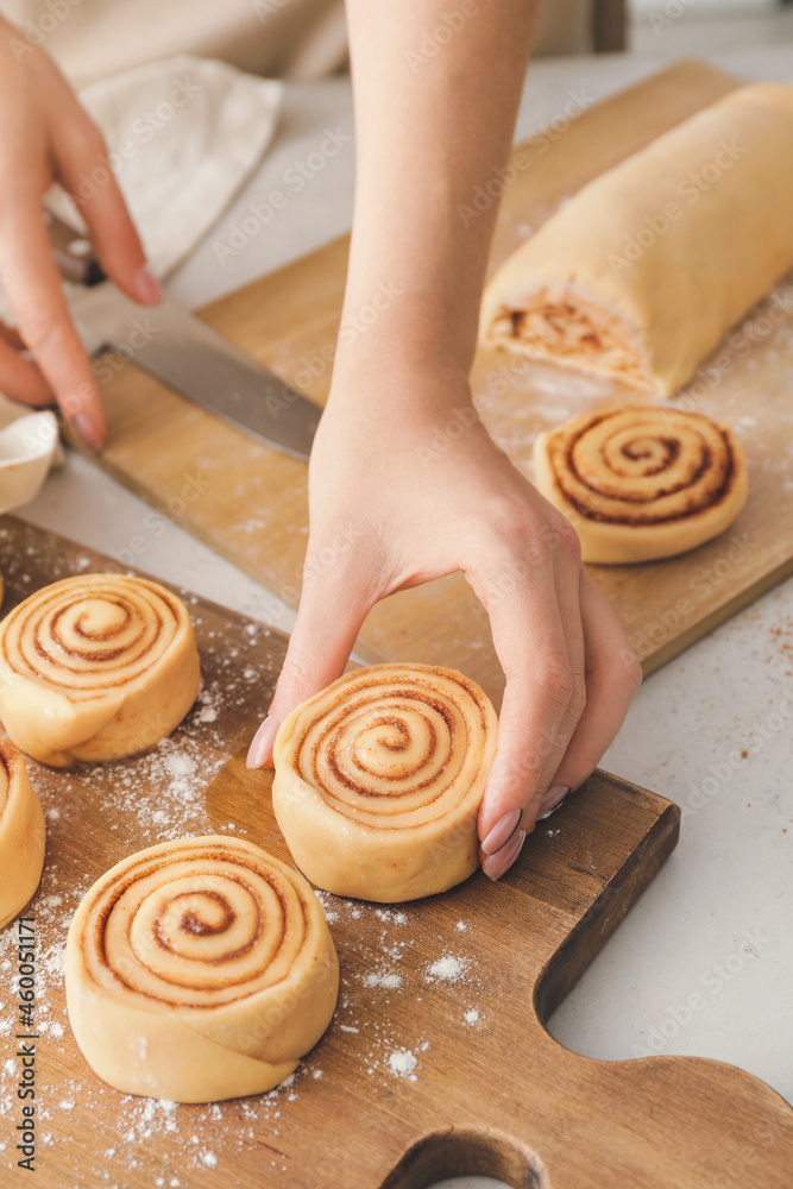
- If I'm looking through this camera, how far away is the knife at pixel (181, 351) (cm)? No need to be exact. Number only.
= 58
